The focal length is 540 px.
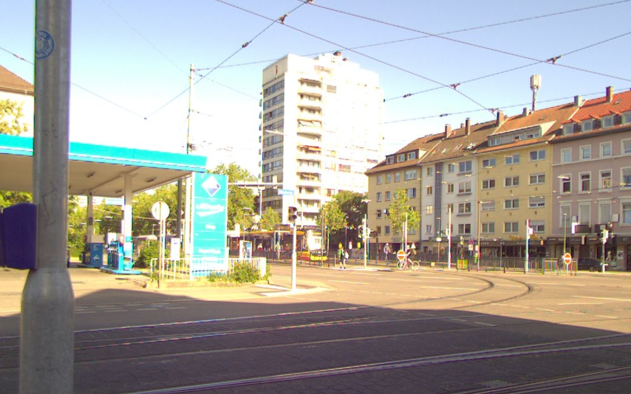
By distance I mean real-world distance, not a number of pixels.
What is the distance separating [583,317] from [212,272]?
11776 mm

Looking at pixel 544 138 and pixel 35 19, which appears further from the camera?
pixel 544 138

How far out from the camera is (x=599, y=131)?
61139 millimetres

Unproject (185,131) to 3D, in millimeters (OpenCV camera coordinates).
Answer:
(-7846, -3789, 32384)

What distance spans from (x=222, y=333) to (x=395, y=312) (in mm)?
4429

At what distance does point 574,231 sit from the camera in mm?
61033

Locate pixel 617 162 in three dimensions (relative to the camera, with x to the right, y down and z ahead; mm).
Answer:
(31609, -3361, 59378)

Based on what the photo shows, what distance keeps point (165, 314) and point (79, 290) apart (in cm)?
620

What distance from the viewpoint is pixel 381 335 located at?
8173 millimetres

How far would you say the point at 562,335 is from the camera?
8.48m

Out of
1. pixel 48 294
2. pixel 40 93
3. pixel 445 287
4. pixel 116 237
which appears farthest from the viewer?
pixel 116 237

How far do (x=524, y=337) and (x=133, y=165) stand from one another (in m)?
19.4

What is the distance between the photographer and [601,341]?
816 cm

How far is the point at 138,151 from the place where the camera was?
22541mm

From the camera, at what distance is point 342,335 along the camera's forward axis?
26.5 ft

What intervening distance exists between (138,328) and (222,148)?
25.6 metres

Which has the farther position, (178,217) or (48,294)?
(178,217)

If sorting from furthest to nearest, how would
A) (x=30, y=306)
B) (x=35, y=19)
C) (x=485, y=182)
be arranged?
1. (x=485, y=182)
2. (x=30, y=306)
3. (x=35, y=19)

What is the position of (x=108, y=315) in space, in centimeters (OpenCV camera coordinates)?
(-401, 219, 1004)

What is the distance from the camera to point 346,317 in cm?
1023

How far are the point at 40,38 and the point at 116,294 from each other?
1430 cm

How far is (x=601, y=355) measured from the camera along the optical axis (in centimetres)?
704

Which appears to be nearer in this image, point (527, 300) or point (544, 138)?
point (527, 300)
